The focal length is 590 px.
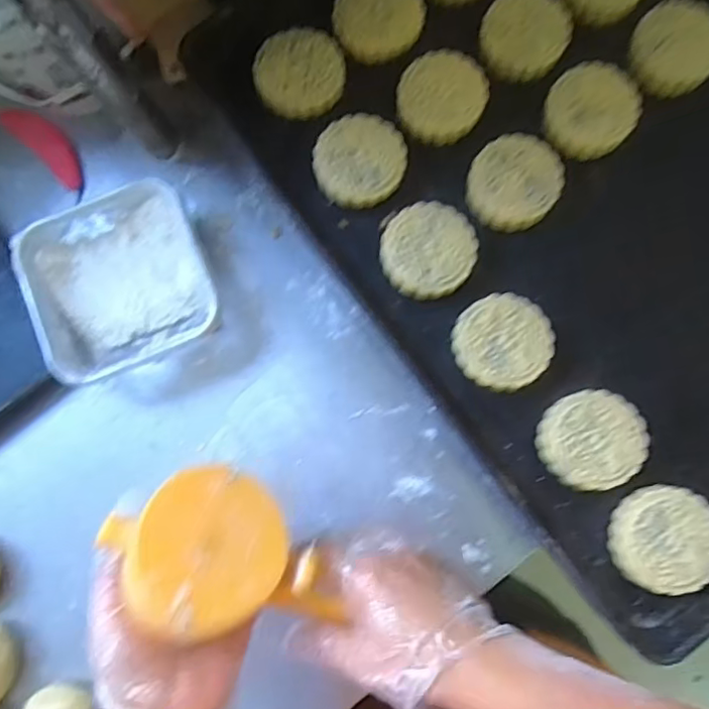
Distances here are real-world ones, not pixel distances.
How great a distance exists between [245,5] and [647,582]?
0.538 metres

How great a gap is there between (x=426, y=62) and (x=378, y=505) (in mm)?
385

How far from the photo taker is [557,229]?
47.7cm

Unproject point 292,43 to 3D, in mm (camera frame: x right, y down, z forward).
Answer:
(-50, -253, 475)

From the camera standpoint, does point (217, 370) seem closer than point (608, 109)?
No

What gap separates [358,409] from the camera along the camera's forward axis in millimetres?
562

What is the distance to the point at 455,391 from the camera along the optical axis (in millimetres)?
459

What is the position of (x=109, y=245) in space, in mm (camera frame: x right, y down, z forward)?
(-235, -105, 575)

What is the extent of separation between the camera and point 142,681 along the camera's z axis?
0.371 m

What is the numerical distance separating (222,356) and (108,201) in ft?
0.594

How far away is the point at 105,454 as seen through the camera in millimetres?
570

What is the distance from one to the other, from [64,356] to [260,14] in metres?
0.337

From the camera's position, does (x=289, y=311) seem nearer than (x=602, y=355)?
No

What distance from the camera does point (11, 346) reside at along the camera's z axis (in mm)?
600

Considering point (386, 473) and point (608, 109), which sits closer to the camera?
point (608, 109)

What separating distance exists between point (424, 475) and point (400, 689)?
216mm

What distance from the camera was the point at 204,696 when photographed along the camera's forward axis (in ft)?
1.253

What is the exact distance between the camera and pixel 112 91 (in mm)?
477

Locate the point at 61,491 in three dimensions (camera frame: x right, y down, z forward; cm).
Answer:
(-27.3, 12.8, 56.8)

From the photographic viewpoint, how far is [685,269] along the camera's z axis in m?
0.476

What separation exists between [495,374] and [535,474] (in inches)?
3.26
